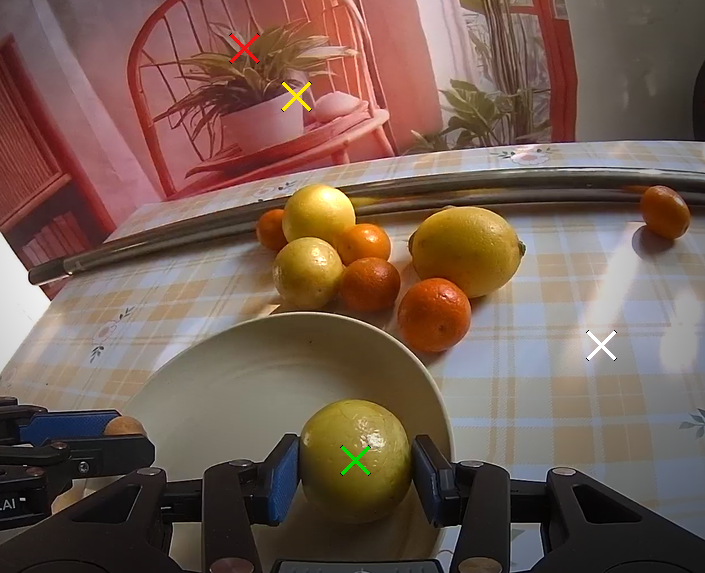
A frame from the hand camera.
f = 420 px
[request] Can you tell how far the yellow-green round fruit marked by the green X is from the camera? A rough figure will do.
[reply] That's 12 cm.
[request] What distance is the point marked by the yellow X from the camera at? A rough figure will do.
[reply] That's 67 cm.
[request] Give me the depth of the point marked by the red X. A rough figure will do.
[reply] Close to 60 cm.
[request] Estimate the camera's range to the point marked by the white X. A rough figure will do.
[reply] Around 20 cm.
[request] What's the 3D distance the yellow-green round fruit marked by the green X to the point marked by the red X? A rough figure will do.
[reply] roughly 68 cm
